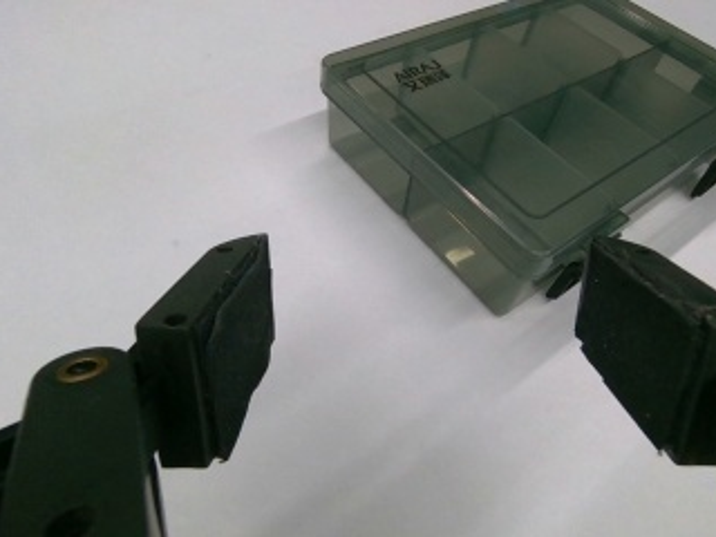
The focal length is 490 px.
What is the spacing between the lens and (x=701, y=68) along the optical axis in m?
0.25

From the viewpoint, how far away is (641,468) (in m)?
0.16

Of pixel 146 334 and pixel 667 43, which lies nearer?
pixel 146 334

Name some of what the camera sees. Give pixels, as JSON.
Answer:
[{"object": "box", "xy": [547, 135]}]

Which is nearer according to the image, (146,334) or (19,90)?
(146,334)

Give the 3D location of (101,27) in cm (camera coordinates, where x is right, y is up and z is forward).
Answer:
(-15.0, 14.2, 29.8)

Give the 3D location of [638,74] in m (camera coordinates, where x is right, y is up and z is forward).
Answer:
(0.146, 0.100, 0.239)

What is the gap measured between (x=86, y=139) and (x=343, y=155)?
12.3 cm

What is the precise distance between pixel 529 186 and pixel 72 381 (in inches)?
6.23

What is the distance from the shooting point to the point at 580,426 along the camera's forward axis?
17.2 cm

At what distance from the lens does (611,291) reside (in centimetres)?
8.8

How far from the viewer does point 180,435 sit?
3.00 inches

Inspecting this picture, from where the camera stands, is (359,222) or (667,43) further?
(667,43)

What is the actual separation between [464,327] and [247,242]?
0.12 meters

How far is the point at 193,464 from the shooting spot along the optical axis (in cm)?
7.7

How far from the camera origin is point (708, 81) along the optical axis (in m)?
0.25

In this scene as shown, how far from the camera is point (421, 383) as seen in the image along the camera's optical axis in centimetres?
17.9

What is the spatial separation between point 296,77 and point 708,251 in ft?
0.79
